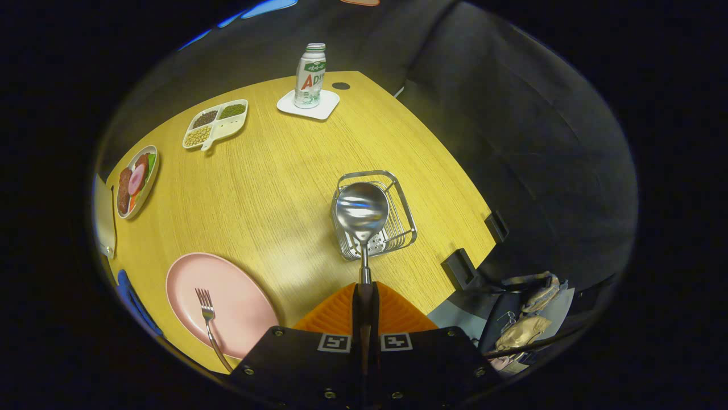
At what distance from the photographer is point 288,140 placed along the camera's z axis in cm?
32.0

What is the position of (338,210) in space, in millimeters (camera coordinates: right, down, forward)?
(-24, -2, 149)

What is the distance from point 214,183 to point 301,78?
29.3 centimetres

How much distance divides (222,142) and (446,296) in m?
0.556

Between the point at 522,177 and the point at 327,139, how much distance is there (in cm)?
71.4

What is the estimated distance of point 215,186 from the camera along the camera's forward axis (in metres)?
0.241

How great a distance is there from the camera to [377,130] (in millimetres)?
398

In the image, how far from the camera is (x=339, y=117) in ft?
1.266

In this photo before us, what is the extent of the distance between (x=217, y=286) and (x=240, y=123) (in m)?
0.366

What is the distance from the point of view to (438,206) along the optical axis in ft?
1.155

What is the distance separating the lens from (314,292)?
0.756 feet

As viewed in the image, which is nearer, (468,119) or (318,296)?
(318,296)

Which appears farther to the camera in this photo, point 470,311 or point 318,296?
point 470,311

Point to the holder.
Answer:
[401,202]

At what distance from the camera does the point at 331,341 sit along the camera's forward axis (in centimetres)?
6.0

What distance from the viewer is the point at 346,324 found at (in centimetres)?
8.3

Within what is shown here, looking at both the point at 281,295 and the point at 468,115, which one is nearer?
the point at 281,295

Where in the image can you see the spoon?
[362,213]

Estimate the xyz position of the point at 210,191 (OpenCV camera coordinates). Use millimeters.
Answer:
(-272, -43, 235)
